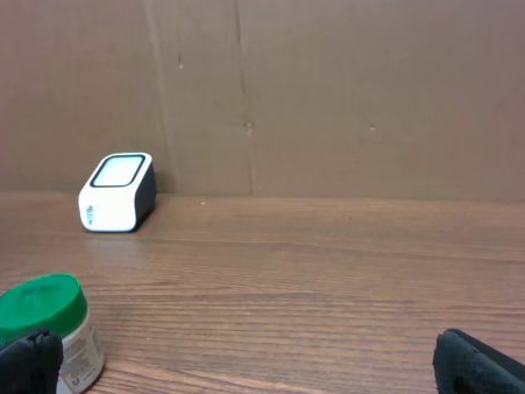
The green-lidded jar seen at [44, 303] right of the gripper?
No.
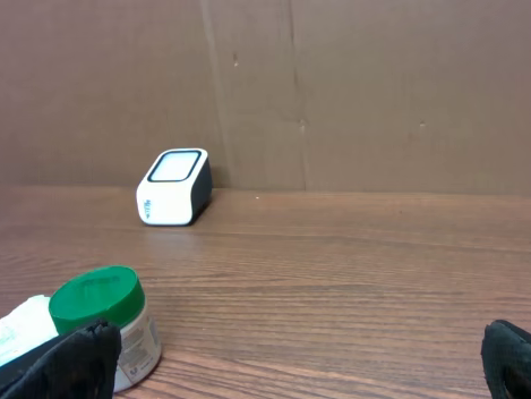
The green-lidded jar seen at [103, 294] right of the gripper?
No.
